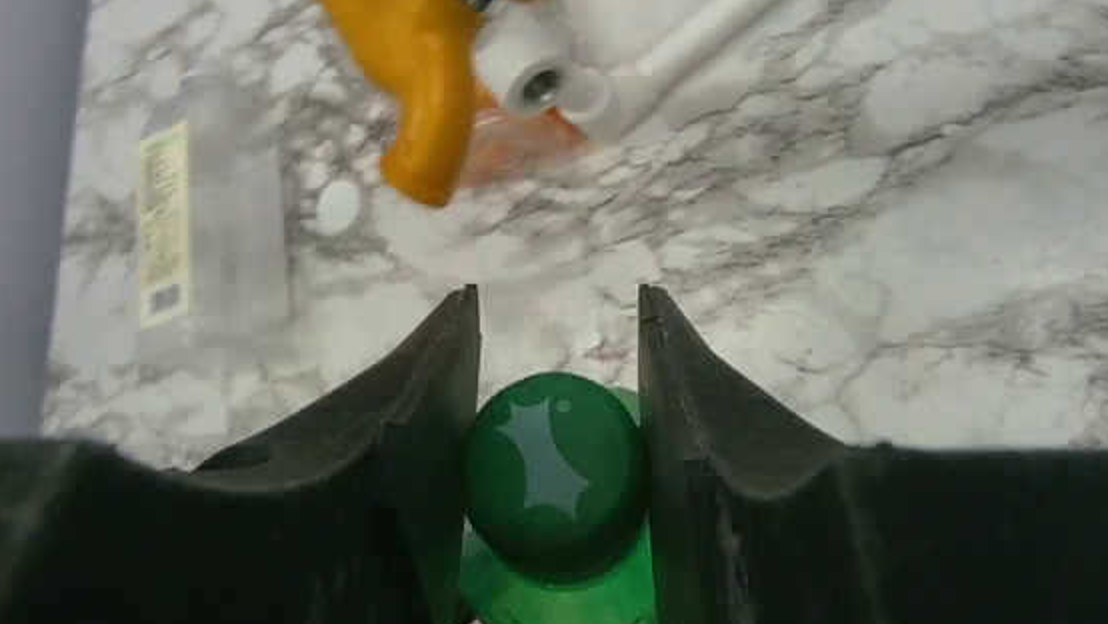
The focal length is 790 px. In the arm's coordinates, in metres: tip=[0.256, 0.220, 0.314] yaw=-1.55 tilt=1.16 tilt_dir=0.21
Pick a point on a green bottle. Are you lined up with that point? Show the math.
Green bottle: pixel (555, 575)
Where the gripper would land if lowered straight down: (820, 374)
Gap right in the picture ≈ 0.008 m, ignoring height (the point only appears left of the landing spot because of the viewpoint)
Gap up in the picture ≈ -0.043 m
Picture right, in the arm's axes = (cos(yaw), sin(yaw)) = (cos(-1.55), sin(-1.55)) = (0.021, -1.000)
Picture up, in the arm's axes = (-sin(yaw), cos(yaw)) = (1.000, 0.021)
Move = gap right * picture right + gap up * picture up = 0.008 * (0.021, -1.000) + (-0.043) * (1.000, 0.021) = (-0.043, -0.009) m
Target = tip + move = (0.256, 0.220) + (-0.043, -0.009) = (0.213, 0.211) m
Length of the move = sqrt((-0.043)^2 + (-0.009)^2) = 0.044 m
Lined up (within 0.02 m)? 0.044 >= 0.02, so no
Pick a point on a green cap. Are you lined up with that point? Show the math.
Green cap: pixel (555, 455)
Where the gripper would land if lowered straight down: (820, 374)
Gap right in the picture ≈ 0.010 m, ignoring height (the point only appears left of the landing spot because of the viewpoint)
Gap up in the picture ≈ -0.025 m
Picture right, in the arm's axes = (cos(yaw), sin(yaw)) = (cos(-1.55), sin(-1.55)) = (0.021, -1.000)
Picture up, in the arm's axes = (-sin(yaw), cos(yaw)) = (1.000, 0.021)
Move = gap right * picture right + gap up * picture up = 0.010 * (0.021, -1.000) + (-0.025) * (1.000, 0.021) = (-0.025, -0.011) m
Target = tip + move = (0.256, 0.220) + (-0.025, -0.011) = (0.231, 0.209) m
Length of the move = sqrt((-0.025)^2 + (-0.011)^2) = 0.027 m
Lined up (within 0.02 m)? 0.027 >= 0.02, so no
